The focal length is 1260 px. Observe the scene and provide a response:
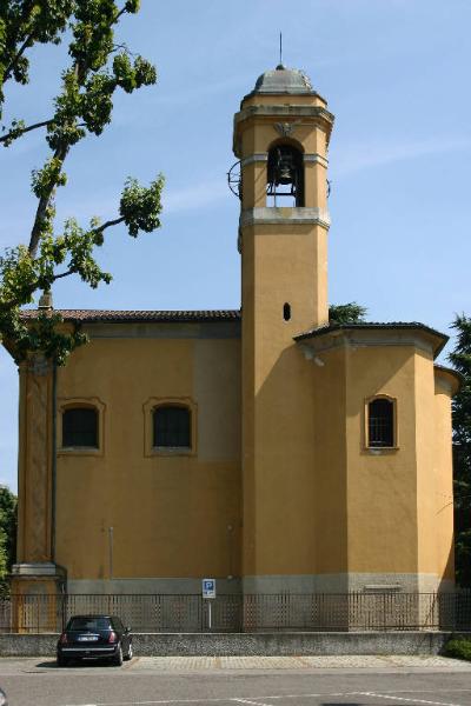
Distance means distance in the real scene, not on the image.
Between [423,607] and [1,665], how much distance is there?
36.3 feet

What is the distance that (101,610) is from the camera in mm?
35000

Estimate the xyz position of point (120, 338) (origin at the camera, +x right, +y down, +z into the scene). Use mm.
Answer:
(-3391, -435, 37219)

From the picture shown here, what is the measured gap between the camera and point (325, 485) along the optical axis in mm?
34188

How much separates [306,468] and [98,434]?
6393 millimetres

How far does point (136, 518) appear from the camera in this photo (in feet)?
119

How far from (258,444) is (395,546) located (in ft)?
15.3

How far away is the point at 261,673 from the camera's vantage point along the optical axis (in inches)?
1031

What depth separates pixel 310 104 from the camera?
3641 cm

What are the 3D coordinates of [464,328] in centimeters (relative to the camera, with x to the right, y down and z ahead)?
(899, -95, 4947)

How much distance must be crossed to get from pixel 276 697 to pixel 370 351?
14844 millimetres

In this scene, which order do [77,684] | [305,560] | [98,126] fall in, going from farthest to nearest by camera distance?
[305,560]
[98,126]
[77,684]

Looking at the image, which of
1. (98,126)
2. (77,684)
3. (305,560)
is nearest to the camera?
(77,684)

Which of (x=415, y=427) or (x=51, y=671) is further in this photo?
(x=415, y=427)

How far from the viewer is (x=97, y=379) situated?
1457 inches

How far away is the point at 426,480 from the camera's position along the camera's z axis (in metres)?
34.0

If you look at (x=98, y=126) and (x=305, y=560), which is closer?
(x=98, y=126)

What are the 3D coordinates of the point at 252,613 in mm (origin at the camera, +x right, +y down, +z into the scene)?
(456, 6960, 33625)

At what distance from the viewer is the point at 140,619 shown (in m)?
35.0

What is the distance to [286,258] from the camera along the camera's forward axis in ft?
117

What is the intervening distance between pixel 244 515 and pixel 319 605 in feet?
10.6

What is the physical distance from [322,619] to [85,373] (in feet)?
33.0

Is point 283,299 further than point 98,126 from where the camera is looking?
Yes
